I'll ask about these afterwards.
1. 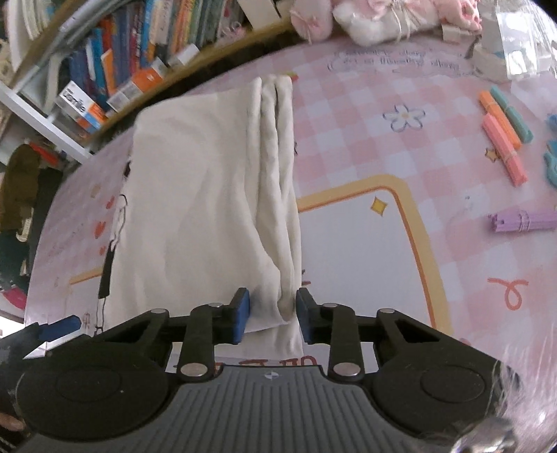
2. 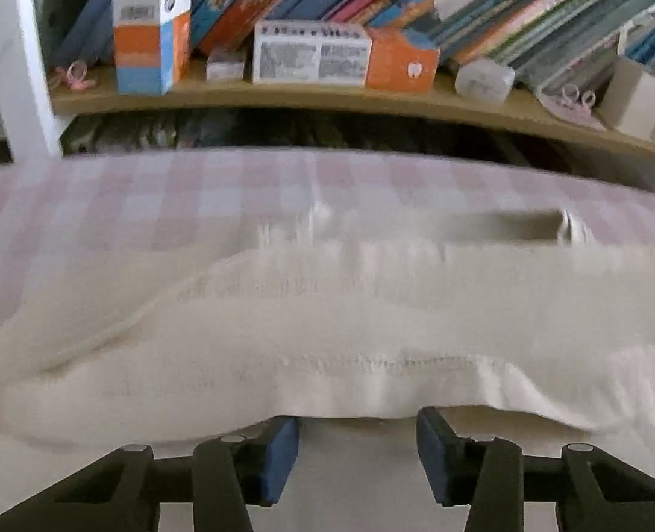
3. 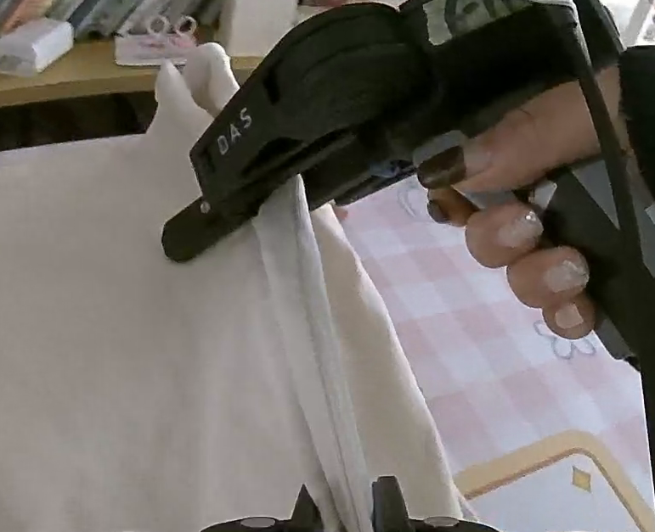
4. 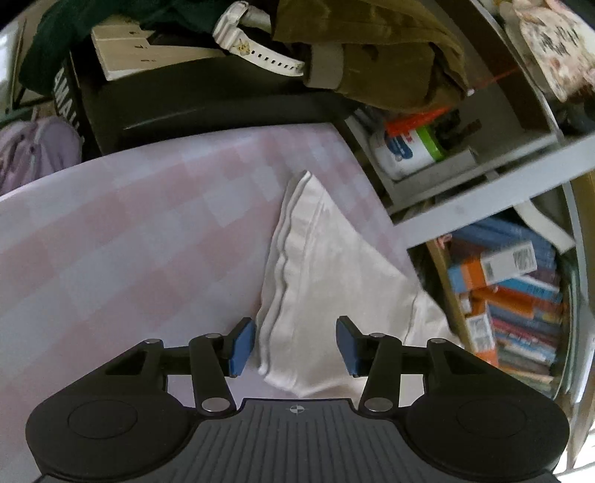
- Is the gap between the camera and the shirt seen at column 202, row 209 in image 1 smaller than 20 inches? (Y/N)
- Y
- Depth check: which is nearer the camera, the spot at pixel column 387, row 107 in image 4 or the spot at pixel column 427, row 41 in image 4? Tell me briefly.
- The spot at pixel column 427, row 41 in image 4 sits closer.
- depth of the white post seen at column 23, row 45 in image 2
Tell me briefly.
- Estimated at 9.5 inches.
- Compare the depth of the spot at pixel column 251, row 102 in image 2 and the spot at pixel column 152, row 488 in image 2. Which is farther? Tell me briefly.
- the spot at pixel column 251, row 102 in image 2
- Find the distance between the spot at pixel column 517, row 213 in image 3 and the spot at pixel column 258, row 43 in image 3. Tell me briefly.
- roughly 14.3 inches
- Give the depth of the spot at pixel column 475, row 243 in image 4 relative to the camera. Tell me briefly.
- That's 15.5 inches.
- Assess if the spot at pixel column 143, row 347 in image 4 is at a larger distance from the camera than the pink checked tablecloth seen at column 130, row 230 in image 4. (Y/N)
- N
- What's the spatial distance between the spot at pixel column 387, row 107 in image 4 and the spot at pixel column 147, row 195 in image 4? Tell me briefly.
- The distance is about 9.6 inches.
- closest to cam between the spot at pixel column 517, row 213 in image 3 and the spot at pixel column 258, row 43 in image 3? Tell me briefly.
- It's the spot at pixel column 517, row 213 in image 3.
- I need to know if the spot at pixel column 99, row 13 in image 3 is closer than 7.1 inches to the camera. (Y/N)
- N
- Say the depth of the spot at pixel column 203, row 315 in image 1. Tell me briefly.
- I'd say 3.4 inches.
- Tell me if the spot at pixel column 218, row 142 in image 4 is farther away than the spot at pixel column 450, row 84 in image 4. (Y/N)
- N
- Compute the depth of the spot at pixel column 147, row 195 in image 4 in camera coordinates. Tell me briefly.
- Maybe 5.3 inches.
